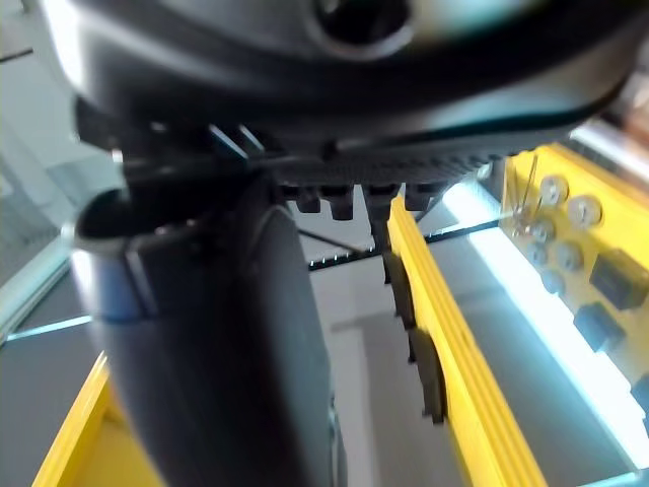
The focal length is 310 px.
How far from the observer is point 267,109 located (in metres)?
0.056

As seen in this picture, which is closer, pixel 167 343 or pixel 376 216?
pixel 167 343

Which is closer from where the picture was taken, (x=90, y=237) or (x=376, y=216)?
(x=90, y=237)

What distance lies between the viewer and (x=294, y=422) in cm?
6.7

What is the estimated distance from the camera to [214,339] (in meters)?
0.051

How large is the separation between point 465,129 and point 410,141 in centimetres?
1.1

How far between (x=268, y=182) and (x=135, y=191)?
2.6cm

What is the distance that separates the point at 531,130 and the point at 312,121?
0.044 meters

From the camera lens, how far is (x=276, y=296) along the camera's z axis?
6.4cm

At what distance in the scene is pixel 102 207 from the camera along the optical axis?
6.1 cm

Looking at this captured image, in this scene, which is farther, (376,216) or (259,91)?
(376,216)

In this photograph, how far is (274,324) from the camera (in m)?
0.063

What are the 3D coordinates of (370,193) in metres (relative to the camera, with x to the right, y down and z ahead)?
(0.016, -0.023, 0.125)

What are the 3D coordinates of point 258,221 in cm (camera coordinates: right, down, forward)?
(-1.4, -0.5, 6.0)

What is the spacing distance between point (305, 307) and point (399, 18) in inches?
2.45

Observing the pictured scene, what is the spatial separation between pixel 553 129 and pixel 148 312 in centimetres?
8.2

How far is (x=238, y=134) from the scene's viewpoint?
2.41 inches

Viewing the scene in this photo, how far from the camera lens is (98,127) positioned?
6.0 cm

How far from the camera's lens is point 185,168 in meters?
0.060

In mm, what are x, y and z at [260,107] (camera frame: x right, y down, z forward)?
(-13, -26, 56)
